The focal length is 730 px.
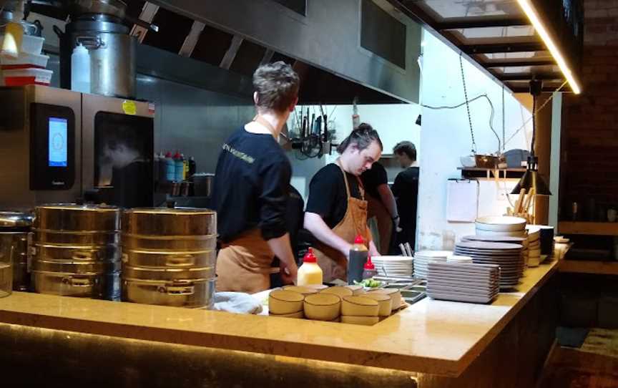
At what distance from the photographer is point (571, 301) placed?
749cm

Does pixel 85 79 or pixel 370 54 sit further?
pixel 370 54

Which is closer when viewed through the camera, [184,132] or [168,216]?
[168,216]

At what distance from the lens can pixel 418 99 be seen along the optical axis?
734 centimetres

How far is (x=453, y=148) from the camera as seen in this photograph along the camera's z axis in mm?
6000

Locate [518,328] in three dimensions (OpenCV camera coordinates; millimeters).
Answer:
(1092, 698, 3811)

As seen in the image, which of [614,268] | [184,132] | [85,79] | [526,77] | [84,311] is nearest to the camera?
[84,311]

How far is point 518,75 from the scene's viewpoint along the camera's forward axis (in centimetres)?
468

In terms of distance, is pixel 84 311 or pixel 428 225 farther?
pixel 428 225

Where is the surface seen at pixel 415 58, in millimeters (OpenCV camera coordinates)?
(1056, -1338, 7230)

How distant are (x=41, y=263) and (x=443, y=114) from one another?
171 inches

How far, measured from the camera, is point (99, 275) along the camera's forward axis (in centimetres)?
221

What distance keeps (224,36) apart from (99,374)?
3.95 m

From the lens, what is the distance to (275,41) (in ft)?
12.9

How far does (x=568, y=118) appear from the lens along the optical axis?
822 centimetres

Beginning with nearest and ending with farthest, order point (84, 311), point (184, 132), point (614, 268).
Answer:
point (84, 311) → point (184, 132) → point (614, 268)

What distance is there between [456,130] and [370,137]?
1.93 meters

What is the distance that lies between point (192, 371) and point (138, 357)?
0.59 feet

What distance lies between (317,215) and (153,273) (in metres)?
2.06

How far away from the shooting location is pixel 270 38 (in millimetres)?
3893

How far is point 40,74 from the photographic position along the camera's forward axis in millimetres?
3609

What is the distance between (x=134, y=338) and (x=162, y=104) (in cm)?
365

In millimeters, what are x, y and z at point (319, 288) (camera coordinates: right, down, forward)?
(31, 285, 2223)
